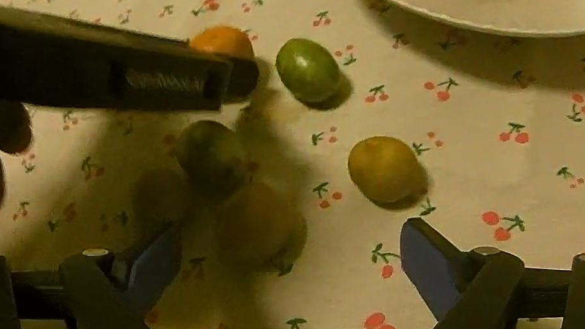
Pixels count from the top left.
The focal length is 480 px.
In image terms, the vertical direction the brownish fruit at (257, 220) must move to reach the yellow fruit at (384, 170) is up.
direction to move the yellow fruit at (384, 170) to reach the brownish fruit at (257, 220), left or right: left
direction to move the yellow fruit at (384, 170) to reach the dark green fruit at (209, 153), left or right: left
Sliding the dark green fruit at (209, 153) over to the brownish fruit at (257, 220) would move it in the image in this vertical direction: down.
